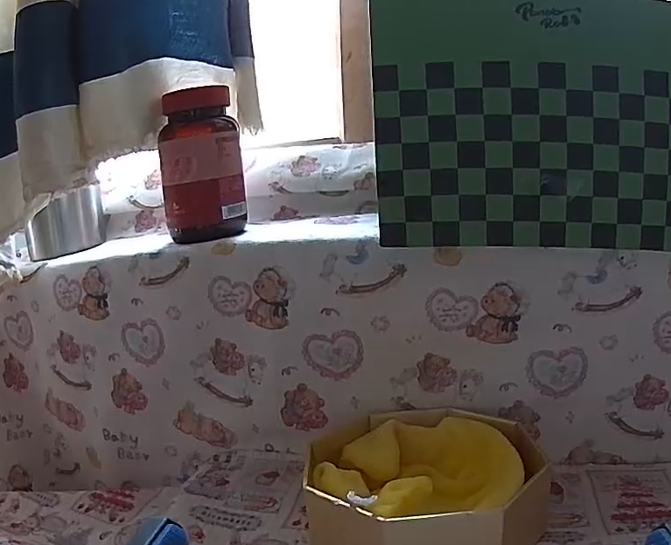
<question>Point (0, 51) is less than 15 inches from camera, true?
(1) No (2) Yes</question>
<answer>2</answer>
<question>Less than 8 inches from the camera: is that where point (443, 276) is?
(1) Yes (2) No</question>
<answer>2</answer>
<question>Is point (37, 76) farther from the camera than point (659, 44), or is it the other way around?
(1) point (37, 76) (2) point (659, 44)</question>
<answer>1</answer>
